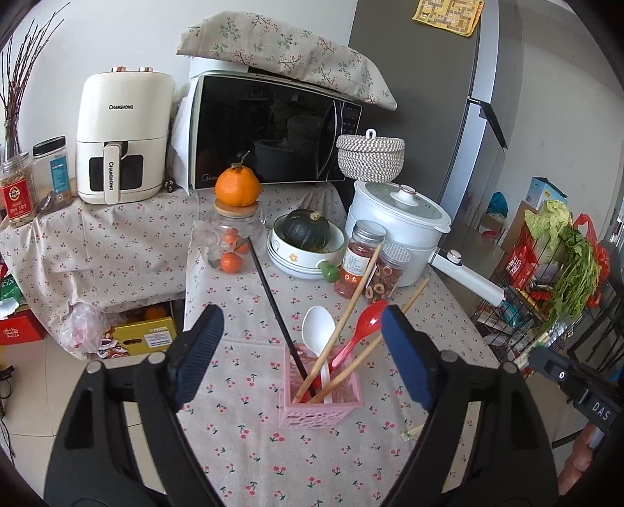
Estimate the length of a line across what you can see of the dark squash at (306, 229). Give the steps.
True span ≈ 9.7 cm
Edges: (282, 224), (330, 235)
Span in pixels = sqrt((330 - 282)^2 + (235 - 224)^2) = 49 px
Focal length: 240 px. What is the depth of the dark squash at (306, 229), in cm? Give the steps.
Distance = focal length * true span / span in pixels = 240 * 9.7 / 49 = 47.5 cm
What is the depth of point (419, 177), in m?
0.679
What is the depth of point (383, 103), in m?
0.553
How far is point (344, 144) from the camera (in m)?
0.496
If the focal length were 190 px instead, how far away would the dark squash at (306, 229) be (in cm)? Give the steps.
Distance = focal length * true span / span in pixels = 190 * 9.7 / 49 = 37.6 cm
